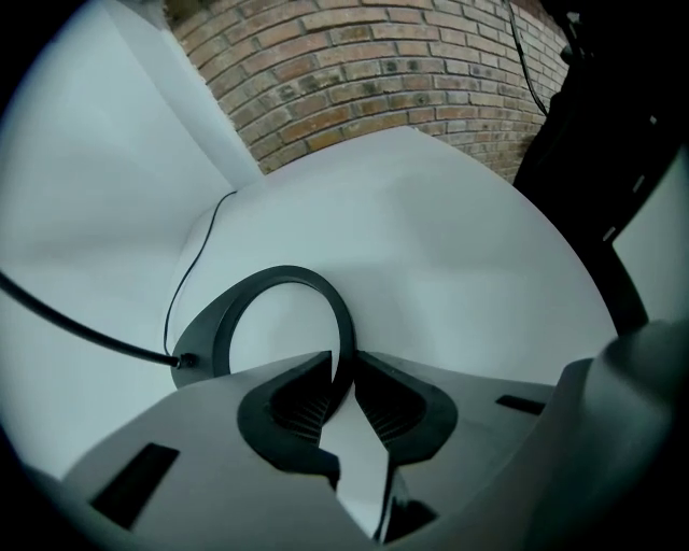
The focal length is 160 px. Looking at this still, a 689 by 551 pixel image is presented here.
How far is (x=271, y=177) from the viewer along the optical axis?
28.9 cm

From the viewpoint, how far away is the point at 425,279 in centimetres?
11.0

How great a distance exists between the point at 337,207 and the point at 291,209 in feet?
0.223

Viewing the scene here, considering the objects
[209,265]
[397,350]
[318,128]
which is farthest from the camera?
[318,128]

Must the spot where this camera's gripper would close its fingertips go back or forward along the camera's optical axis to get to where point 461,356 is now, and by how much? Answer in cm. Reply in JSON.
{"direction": "back", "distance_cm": 3.0}

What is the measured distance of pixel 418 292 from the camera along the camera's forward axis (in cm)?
10.7

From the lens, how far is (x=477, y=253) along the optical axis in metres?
0.107

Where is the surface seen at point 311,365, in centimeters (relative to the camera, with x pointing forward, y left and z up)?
(8.2, 1.7, -5.0)

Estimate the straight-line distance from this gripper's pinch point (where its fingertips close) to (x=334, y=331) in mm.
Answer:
19

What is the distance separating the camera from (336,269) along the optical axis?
0.135 metres

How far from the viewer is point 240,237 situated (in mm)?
208

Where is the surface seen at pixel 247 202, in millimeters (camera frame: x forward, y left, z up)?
(261, 176, 134)

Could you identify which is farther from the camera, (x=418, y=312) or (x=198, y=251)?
(x=198, y=251)

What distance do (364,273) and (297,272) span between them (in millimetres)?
56

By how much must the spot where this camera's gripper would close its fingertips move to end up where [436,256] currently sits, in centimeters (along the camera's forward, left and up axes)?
(0.6, -6.5, 6.8)

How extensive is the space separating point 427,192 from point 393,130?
0.788 ft

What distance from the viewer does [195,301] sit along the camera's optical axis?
0.173 meters

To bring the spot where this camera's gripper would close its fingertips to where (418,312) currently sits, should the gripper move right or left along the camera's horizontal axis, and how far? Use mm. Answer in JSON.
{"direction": "right", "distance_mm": 42}

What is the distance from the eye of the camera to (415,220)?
0.455 feet

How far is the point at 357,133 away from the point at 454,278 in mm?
524

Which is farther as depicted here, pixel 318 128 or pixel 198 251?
pixel 318 128

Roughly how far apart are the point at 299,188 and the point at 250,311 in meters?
0.187

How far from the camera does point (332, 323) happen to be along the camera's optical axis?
0.114 m

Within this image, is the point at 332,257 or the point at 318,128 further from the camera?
the point at 318,128

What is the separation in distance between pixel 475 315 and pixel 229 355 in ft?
0.649

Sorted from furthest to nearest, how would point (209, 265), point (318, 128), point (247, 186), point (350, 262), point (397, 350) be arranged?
1. point (318, 128)
2. point (247, 186)
3. point (209, 265)
4. point (350, 262)
5. point (397, 350)

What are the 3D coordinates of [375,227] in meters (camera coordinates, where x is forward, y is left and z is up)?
(0.147, -0.030, 0.044)
